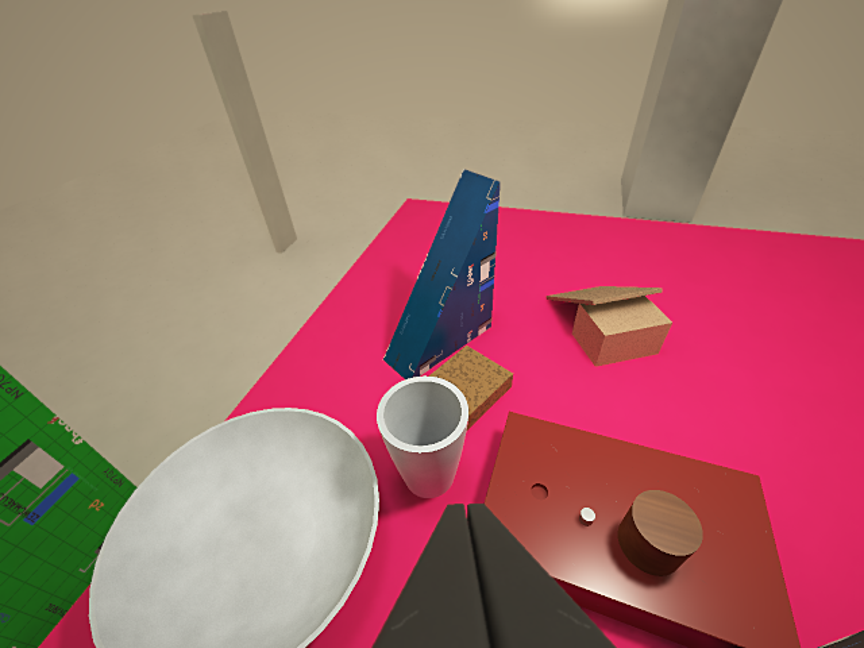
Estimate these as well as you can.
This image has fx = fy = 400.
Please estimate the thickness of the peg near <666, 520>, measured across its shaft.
3.8 centimetres
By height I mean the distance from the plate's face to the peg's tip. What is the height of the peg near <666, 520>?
3.5 centimetres
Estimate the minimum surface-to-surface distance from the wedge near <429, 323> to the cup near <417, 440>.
8.1 centimetres
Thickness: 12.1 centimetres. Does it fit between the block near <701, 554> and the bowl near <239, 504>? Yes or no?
No
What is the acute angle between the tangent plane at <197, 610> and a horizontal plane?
29 deg
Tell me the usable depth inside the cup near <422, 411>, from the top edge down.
8.7 centimetres
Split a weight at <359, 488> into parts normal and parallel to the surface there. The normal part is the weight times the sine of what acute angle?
38 deg
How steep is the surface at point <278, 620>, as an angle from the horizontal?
30 deg
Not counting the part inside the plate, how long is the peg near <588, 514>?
0.8 centimetres
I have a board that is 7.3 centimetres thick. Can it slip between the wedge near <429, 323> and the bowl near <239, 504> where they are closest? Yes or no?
Yes
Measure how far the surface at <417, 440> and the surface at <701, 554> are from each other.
20.9 centimetres
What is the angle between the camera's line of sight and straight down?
49 deg
